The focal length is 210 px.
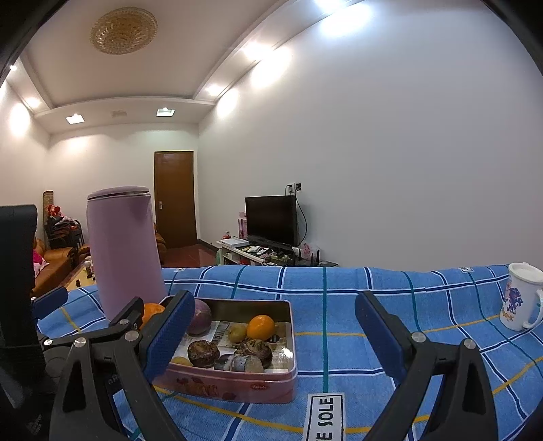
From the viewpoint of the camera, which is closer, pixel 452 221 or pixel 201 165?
pixel 452 221

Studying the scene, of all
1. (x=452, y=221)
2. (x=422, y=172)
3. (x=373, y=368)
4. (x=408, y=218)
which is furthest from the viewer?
(x=408, y=218)

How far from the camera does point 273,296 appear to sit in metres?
0.344

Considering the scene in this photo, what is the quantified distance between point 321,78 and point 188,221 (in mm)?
3774

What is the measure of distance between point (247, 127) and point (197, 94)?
148.2 cm

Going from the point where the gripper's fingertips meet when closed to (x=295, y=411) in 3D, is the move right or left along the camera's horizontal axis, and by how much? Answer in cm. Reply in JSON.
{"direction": "right", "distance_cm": 1.9}

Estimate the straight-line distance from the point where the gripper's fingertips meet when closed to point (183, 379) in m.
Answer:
0.141

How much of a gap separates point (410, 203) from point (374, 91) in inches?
32.84

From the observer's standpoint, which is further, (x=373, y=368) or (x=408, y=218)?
(x=408, y=218)

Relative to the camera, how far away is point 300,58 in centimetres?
155.9

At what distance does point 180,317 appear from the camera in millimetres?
94

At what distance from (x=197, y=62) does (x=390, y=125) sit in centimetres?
267.5

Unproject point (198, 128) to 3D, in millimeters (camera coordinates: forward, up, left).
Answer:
(4123, 2418, 1735)

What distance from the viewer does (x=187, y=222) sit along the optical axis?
4.230m

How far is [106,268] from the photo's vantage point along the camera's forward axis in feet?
0.799

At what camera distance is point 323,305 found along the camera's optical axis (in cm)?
31.8

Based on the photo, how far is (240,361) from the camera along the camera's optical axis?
175mm

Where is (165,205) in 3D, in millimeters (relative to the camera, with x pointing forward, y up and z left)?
(3889, 590, 2253)

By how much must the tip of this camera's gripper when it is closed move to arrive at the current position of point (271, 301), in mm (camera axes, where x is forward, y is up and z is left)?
(167, -63, 5)

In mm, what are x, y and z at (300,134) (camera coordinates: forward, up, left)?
(1764, 921, -241)

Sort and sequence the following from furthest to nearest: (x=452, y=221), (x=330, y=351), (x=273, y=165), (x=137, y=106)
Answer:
(x=137, y=106) > (x=273, y=165) > (x=452, y=221) > (x=330, y=351)

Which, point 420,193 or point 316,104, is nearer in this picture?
point 420,193

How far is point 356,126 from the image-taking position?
1.303 m

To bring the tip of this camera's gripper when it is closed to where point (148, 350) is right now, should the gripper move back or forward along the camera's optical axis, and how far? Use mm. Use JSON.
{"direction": "back", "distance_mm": 66}

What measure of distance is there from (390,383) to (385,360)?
155 mm

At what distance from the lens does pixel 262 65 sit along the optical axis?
2.056 m

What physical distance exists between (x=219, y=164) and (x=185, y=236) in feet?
6.090
